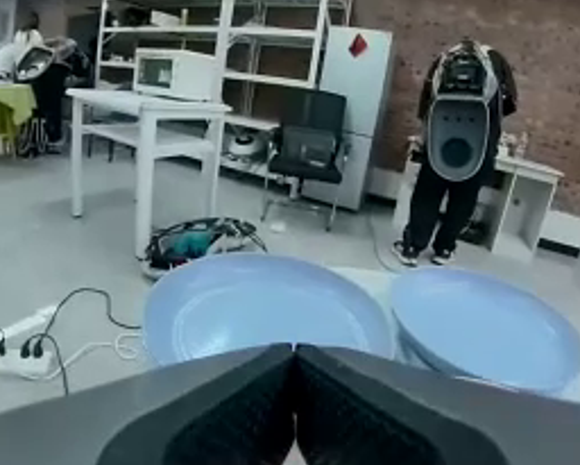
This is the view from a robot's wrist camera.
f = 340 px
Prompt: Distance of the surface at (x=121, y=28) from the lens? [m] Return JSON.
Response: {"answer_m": 3.245}

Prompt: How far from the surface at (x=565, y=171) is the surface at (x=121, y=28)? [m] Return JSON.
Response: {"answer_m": 4.748}

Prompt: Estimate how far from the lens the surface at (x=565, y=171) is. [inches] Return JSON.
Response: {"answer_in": 94.8}

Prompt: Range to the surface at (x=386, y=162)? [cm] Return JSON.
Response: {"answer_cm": 305.5}

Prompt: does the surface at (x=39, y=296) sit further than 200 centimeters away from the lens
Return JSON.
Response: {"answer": false}

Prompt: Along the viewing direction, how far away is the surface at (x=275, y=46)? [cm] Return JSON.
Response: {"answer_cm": 314.7}

